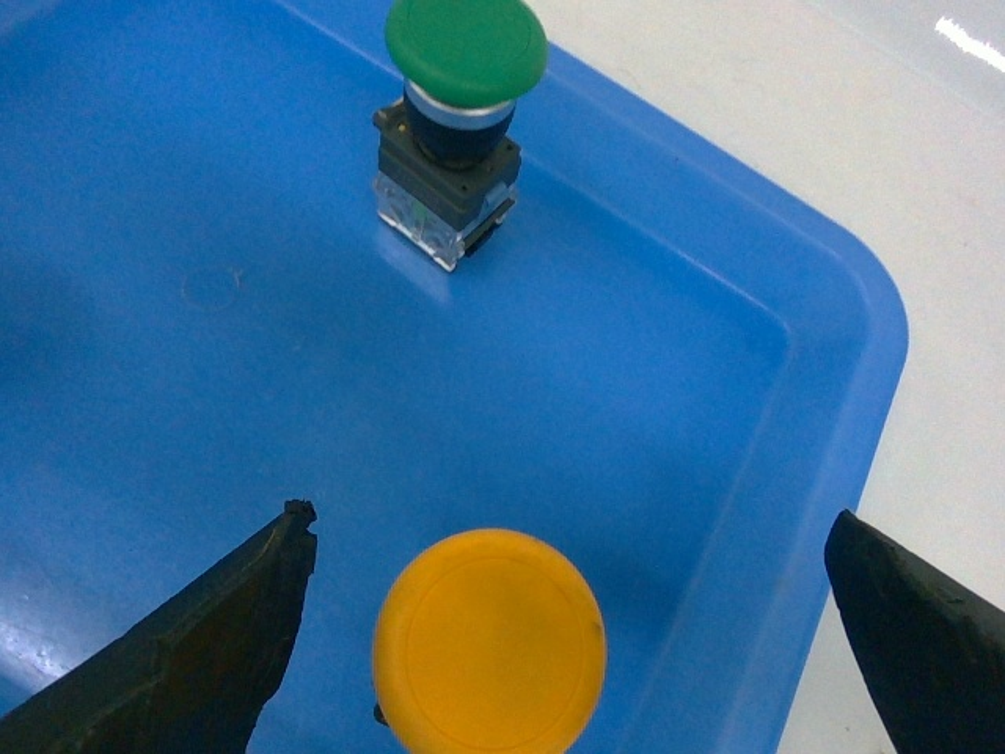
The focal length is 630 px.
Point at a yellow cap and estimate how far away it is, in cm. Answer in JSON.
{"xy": [490, 638], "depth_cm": 9.9}
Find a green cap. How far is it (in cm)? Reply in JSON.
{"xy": [467, 41], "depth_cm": 14.2}
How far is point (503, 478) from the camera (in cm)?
18.5
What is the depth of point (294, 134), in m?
0.212
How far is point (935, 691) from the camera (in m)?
0.079
